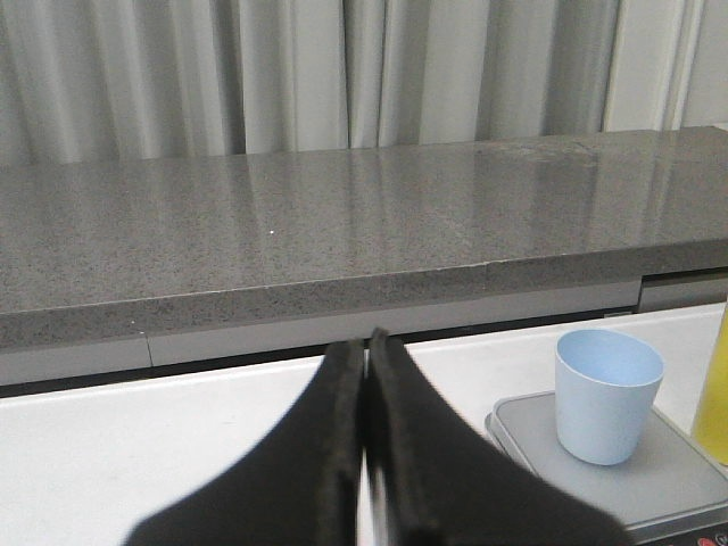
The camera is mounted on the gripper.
Could you tell me how far apart pixel (71, 425) and pixel (513, 258) really are?
Answer:
19.3 in
Could you tell me how far apart pixel (204, 71) and pixel (91, 398) really are?
Answer:
27.6 in
Could you tell me how far apart pixel (199, 48) and pixel (165, 79) really are?
Answer:
3.7 in
